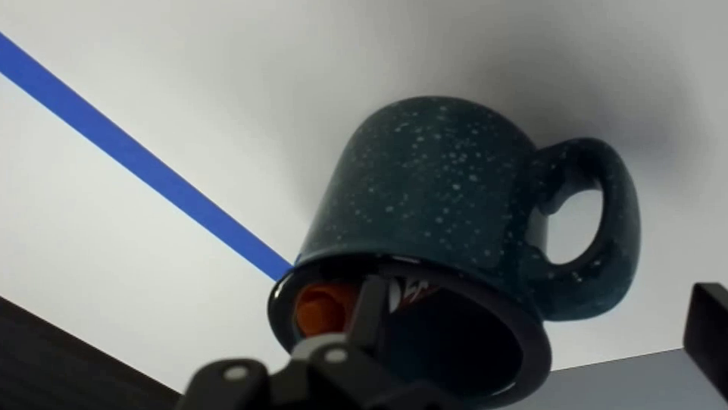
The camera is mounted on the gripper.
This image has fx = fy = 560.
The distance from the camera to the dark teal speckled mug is 7.1 inches.
